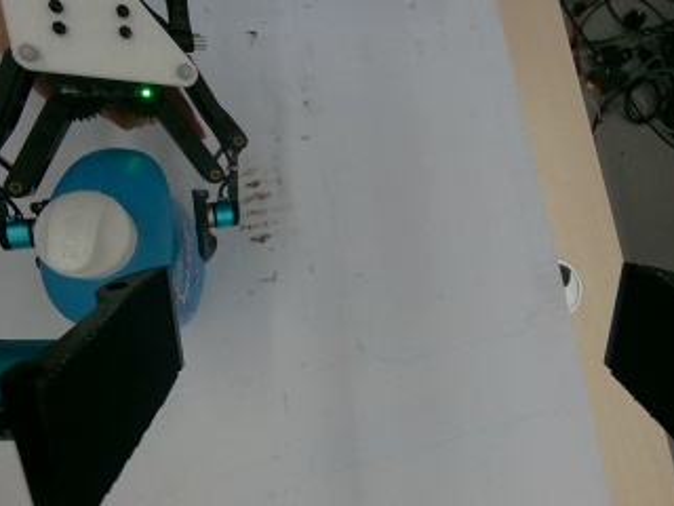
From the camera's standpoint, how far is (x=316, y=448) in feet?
1.163

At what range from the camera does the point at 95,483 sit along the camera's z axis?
67mm

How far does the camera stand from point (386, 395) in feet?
1.218

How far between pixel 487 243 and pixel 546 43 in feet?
0.788

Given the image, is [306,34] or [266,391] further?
[306,34]

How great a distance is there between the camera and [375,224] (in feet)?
1.286

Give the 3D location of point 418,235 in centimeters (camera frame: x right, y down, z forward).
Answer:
(7.1, -1.6, 39.8)

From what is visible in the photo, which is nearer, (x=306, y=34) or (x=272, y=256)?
(x=272, y=256)

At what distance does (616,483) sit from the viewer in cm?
41.6

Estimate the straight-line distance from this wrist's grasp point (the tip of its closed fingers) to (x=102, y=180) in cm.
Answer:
15.1

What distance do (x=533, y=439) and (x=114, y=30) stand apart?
1.360 ft

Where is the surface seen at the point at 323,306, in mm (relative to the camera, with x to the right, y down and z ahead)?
(-11, 43, 372)

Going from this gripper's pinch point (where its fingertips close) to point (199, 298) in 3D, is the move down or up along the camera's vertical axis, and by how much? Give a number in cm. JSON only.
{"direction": "down", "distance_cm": 2.8}

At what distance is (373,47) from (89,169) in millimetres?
298

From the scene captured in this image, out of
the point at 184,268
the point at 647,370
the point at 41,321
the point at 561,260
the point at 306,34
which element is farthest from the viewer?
the point at 561,260

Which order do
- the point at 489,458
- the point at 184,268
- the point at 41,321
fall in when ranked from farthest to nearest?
the point at 489,458, the point at 41,321, the point at 184,268

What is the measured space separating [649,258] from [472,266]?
1.129 metres

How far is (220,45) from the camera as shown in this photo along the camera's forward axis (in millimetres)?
389

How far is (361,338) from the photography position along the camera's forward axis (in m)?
0.374

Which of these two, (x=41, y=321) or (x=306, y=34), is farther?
(x=306, y=34)

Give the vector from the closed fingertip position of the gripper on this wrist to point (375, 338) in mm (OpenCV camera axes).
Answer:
(22, 64, 265)

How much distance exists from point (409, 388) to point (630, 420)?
231mm

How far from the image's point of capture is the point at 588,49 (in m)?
1.303

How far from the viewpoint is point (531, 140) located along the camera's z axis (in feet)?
1.502

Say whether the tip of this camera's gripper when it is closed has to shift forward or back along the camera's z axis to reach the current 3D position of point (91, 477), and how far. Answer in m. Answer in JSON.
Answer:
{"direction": "back", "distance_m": 0.046}

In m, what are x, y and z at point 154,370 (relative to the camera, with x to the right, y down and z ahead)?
(-0.034, 0.022, 0.085)

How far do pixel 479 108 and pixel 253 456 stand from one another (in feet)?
1.183
